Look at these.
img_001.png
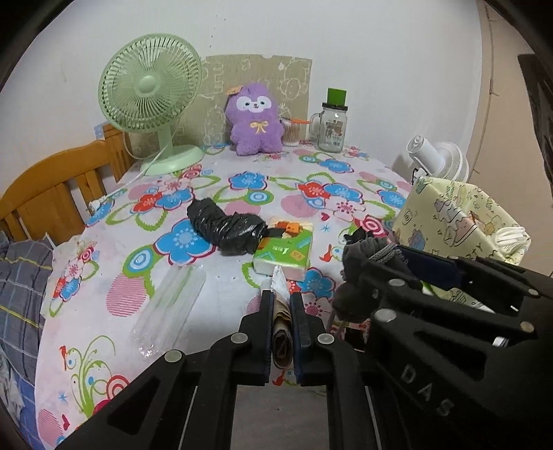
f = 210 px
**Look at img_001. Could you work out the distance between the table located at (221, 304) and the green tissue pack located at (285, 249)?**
The vector from the table located at (221, 304) to the green tissue pack located at (285, 249) has a length of 83 millimeters.

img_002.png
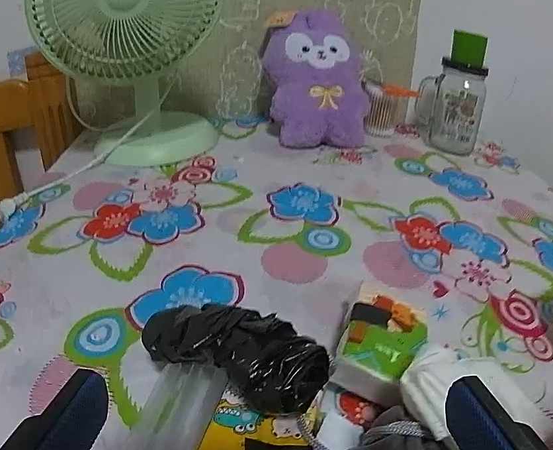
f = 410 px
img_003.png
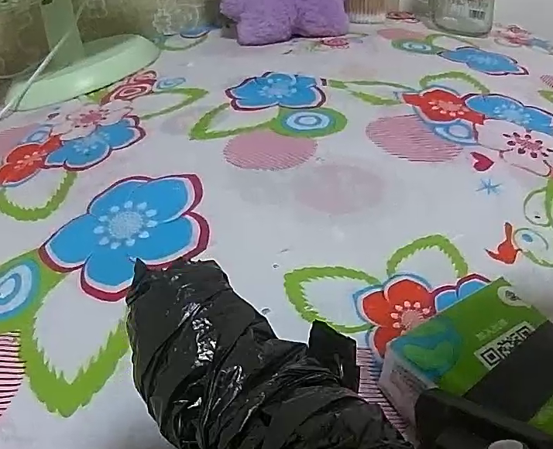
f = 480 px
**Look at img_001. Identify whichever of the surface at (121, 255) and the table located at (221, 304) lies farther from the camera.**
As for the surface at (121, 255) and the table located at (221, 304), the farther away is the surface at (121, 255).

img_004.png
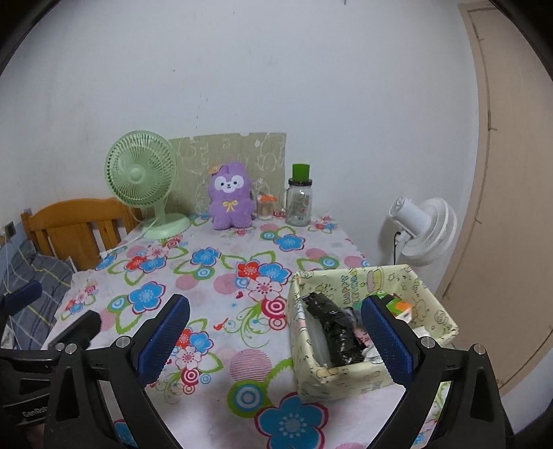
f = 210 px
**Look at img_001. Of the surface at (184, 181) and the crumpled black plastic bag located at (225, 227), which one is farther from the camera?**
Of the two, the crumpled black plastic bag located at (225, 227) and the surface at (184, 181), the farther is the surface at (184, 181).

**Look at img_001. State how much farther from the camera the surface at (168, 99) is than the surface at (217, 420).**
Relative to the surface at (217, 420), the surface at (168, 99) is further back by 257 millimeters.

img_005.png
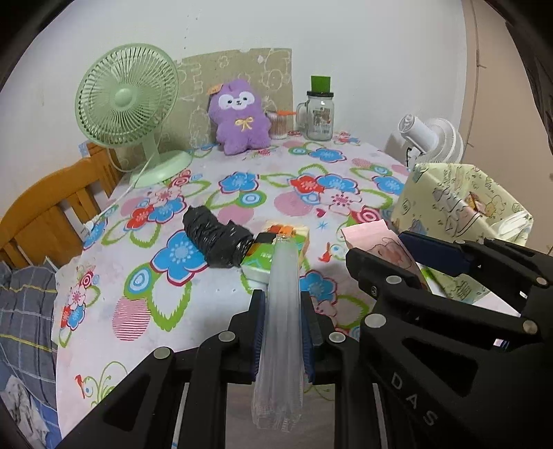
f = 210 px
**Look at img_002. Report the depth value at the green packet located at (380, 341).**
The green packet located at (380, 341) sits 215 millimeters from the camera.

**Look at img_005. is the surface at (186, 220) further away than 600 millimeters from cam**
Nope.

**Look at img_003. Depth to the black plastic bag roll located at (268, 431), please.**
The black plastic bag roll located at (268, 431) is at a depth of 91 millimeters.

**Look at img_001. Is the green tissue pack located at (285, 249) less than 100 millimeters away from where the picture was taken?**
Nope.

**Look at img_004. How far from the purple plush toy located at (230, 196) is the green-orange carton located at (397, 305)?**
Straight-line distance, the green-orange carton located at (397, 305) to the purple plush toy located at (230, 196): 521 millimeters.

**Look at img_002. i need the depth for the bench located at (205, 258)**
From the lens, the bench located at (205, 258) is about 330 millimeters away.

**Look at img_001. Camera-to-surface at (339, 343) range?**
The surface at (339, 343) is at a depth of 70 millimeters.

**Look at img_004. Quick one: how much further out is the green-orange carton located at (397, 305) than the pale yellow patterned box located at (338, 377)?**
The distance from the camera to the green-orange carton located at (397, 305) minus the distance to the pale yellow patterned box located at (338, 377) comes out to 79 millimeters.

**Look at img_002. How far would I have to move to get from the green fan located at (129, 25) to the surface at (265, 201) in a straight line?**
The segment joining the green fan located at (129, 25) and the surface at (265, 201) has a length of 230 millimeters.

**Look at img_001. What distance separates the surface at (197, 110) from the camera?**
The distance from the camera to the surface at (197, 110) is 494 millimeters.

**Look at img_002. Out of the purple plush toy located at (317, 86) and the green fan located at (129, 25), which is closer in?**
Of the two, the purple plush toy located at (317, 86) and the green fan located at (129, 25), the one nearest the camera is the green fan.

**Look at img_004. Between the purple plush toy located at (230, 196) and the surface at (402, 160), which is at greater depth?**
Between the surface at (402, 160) and the purple plush toy located at (230, 196), the one that lies farther from the camera is the surface at (402, 160).

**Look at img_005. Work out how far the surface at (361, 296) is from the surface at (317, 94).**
The straight-line distance between the surface at (361, 296) and the surface at (317, 94) is 488 millimeters.

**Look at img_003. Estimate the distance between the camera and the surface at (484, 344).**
In camera coordinates, the surface at (484, 344) has a depth of 122 millimeters.

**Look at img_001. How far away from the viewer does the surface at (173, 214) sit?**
The distance between the camera and the surface at (173, 214) comes out to 296 millimeters.

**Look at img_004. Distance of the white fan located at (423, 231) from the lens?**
Relative to the camera, the white fan located at (423, 231) sits at a depth of 653 millimeters.

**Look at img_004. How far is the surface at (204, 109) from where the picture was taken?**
The surface at (204, 109) is at a depth of 584 millimeters.

